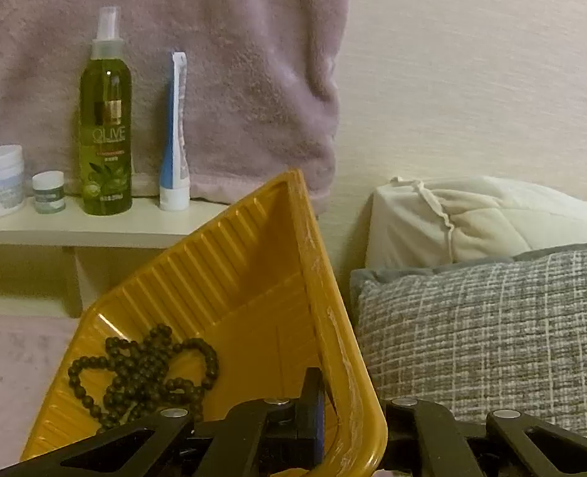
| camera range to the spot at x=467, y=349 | 0.28 m |
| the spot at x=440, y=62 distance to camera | 0.44 m |
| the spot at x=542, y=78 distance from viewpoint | 0.45 m |
